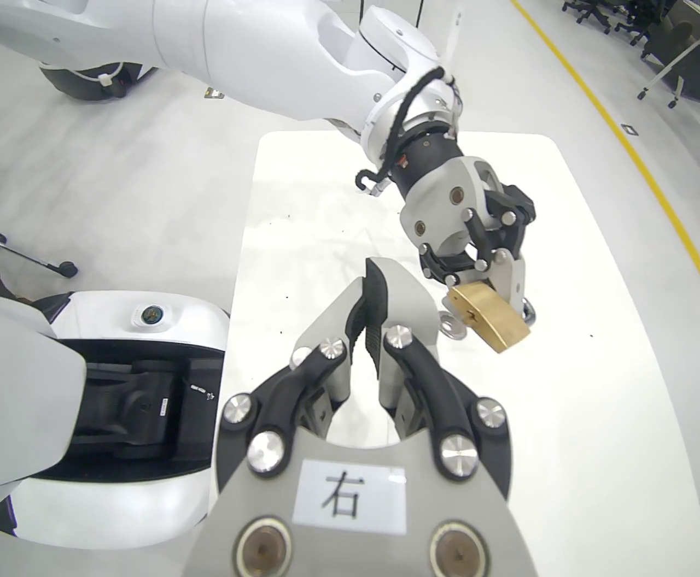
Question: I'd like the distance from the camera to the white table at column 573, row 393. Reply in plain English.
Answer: Maybe 0.313 meters.

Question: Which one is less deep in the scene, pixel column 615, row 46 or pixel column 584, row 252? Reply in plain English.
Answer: I'd say pixel column 584, row 252.

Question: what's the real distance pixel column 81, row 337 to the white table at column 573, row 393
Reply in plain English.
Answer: Best guess: 1.058 meters.

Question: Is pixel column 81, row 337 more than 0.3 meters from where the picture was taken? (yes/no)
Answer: Yes

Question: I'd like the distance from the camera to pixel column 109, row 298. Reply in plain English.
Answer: Close to 0.707 meters.

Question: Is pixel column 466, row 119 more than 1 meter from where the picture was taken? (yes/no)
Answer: Yes

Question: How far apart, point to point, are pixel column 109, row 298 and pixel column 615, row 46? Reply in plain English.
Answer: It's about 5.343 meters.

